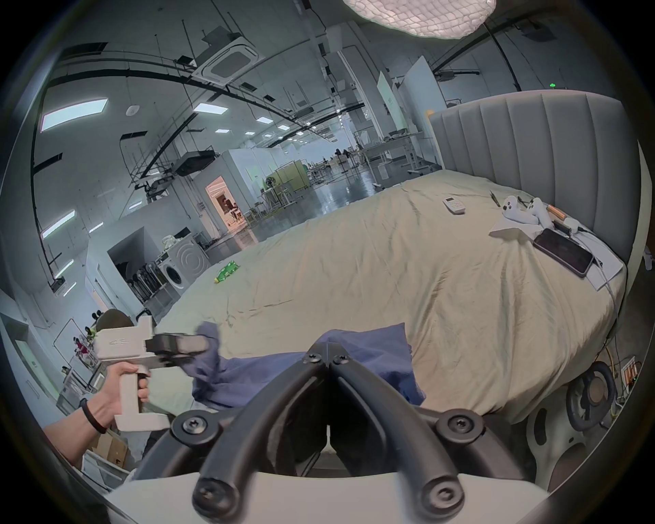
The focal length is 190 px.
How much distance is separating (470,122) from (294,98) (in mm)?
8164

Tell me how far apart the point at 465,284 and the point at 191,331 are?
2.989 feet

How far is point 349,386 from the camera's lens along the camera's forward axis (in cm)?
7.2

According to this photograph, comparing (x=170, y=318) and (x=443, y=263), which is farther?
(x=170, y=318)

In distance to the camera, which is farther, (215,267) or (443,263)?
(215,267)

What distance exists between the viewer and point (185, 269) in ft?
7.753

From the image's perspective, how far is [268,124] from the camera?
626.4 cm

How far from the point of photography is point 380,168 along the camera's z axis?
11.453 feet

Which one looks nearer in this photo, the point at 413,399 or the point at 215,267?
the point at 413,399

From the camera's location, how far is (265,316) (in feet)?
1.693

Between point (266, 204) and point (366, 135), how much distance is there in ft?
14.495

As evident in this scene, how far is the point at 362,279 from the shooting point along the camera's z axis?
18.81 inches

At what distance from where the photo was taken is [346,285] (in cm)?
48.5

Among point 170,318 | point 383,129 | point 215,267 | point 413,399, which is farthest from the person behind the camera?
point 383,129

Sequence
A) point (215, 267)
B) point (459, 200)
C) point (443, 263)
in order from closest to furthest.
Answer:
point (443, 263) < point (459, 200) < point (215, 267)

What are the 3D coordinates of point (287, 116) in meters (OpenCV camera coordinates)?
(-1.605, -5.816, 6.187)

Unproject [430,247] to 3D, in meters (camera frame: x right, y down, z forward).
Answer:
(0.267, -0.038, 0.457)

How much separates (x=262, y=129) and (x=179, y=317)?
811.8cm

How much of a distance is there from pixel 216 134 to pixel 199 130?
2.399 feet

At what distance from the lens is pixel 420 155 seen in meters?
3.754

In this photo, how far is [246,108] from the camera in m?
5.288

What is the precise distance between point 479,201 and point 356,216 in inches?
20.95

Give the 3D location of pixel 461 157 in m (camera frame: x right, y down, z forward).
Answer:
(0.667, -0.524, 0.722)
